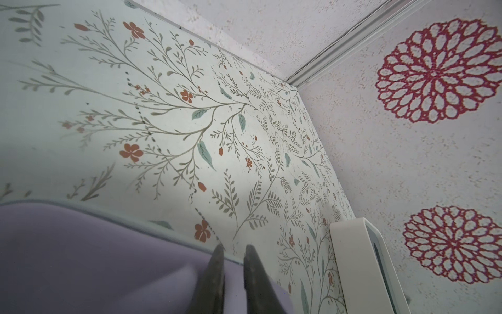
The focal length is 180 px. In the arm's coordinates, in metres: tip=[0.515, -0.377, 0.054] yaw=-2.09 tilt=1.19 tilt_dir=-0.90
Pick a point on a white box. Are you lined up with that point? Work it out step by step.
White box: at (350, 260)
Where the gripper would land, going straight down: (181, 260)
Offset right in the image ≈ 0.283 m
Offset up in the image ≈ 0.009 m
Image right, in the arm's axes = (cos(yaw), sin(yaw)) = (cos(-2.09), sin(-2.09)) = (-0.496, -0.868)
Image up, in the arm's axes = (-sin(yaw), cos(yaw)) = (0.868, -0.496)
Move = offset right × image right + offset up × image up = 0.283 × (-0.496, -0.868) + 0.009 × (0.868, -0.496) = (-0.133, -0.250) m
Goal = tip + move = (0.515, -0.377) + (-0.133, -0.250) = (0.382, -0.627) m
Distance to move = √((-0.133)² + (-0.250)²) = 0.283 m
Lined up (within 0.02 m)? 0.283 ≥ 0.02, so no
